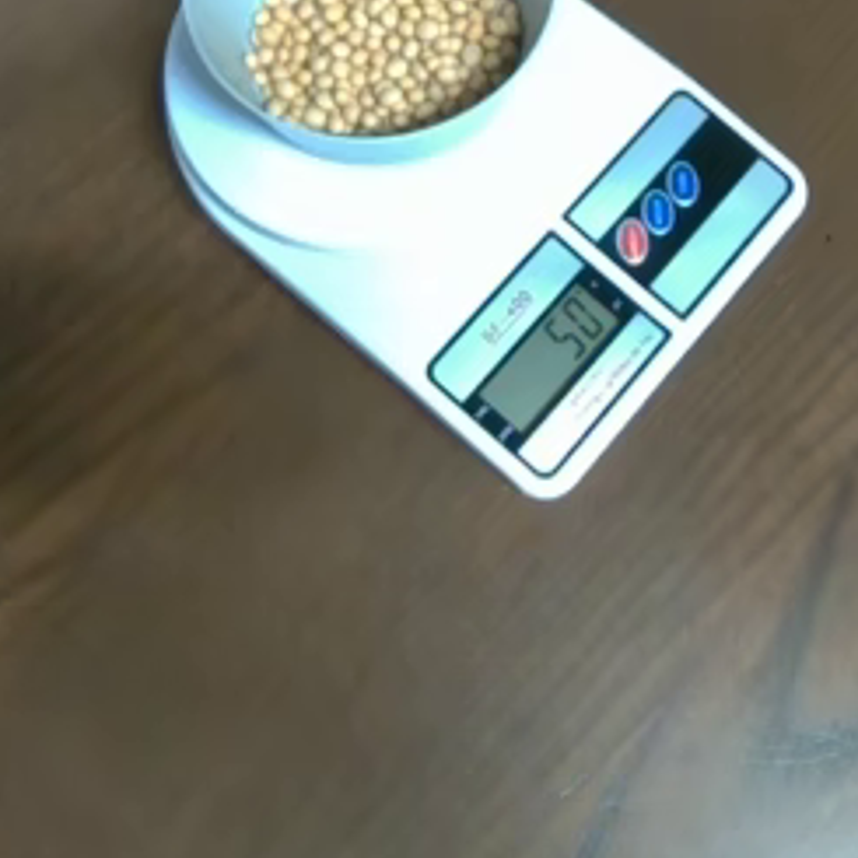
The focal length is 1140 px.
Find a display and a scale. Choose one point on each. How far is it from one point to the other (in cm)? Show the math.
Display: pixel (523, 386), depth ≈ 38.6 cm
Scale: pixel (523, 264), depth ≈ 39.7 cm
Gap in the image plane ≈ 4.2 cm
Depth gap = 39.7 - 38.6 = 1.1 cm
Straight-line distance = sqrt(gap in the image plane^2 + depth gap^2) = sqrt(4.2^2 + 1.1^2) = 4.3 cm
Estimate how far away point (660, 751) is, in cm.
36.6
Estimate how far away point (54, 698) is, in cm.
37.4
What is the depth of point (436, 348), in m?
0.388
